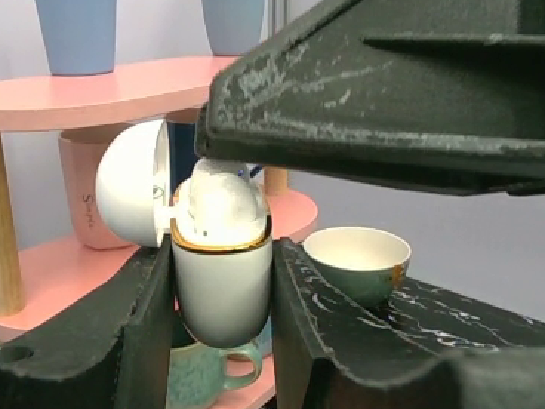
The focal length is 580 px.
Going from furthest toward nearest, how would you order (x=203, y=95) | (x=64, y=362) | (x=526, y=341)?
(x=526, y=341) → (x=203, y=95) → (x=64, y=362)

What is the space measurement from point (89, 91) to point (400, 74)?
36.0cm

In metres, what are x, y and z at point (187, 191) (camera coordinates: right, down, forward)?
(-0.019, -0.003, 0.128)

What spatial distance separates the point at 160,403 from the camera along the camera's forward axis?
0.109m

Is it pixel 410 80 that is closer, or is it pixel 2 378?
pixel 2 378

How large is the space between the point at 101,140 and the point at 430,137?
1.423ft

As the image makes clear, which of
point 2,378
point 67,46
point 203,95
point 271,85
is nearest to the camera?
point 2,378

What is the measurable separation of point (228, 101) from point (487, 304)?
0.828 m

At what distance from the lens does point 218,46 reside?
0.662m

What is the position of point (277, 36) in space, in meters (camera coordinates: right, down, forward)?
(0.001, -0.034, 0.115)

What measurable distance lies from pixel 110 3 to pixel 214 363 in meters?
0.353

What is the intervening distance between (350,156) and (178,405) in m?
0.492

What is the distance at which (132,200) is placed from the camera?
119 mm

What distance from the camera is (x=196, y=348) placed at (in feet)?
1.795

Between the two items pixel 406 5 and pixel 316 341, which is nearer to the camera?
pixel 316 341

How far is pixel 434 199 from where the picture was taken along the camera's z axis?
948 mm

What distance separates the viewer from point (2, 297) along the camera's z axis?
0.430m

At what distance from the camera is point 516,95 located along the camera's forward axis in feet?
0.407

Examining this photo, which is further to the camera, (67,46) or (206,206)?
(67,46)

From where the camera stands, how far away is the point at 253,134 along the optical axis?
0.112 m

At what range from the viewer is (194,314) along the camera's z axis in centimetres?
12.4

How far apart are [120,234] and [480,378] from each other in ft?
0.329

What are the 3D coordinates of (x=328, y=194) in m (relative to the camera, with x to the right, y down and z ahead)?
(0.101, -0.019, 1.081)
